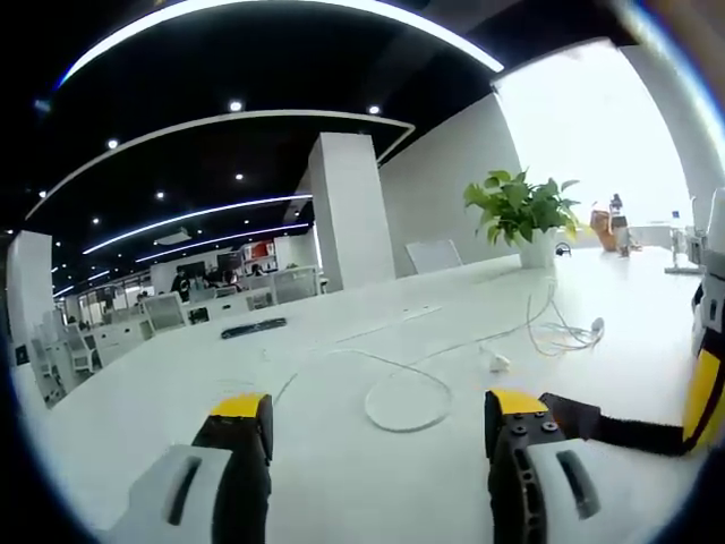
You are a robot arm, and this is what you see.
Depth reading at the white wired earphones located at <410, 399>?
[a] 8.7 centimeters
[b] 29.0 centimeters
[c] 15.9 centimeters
c
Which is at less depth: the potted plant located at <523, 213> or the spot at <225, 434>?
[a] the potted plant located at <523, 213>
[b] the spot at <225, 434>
b
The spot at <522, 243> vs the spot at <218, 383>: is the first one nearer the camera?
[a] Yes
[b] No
b
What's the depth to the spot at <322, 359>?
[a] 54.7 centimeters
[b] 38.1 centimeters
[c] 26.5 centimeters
c
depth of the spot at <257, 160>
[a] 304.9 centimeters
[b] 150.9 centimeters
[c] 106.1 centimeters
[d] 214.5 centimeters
a
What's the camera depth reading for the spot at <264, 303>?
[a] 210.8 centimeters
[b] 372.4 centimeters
a
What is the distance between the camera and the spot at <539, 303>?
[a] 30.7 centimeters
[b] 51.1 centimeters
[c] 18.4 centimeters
a
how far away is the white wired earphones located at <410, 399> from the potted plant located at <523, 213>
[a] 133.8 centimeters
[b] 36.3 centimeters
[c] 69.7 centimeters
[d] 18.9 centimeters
c
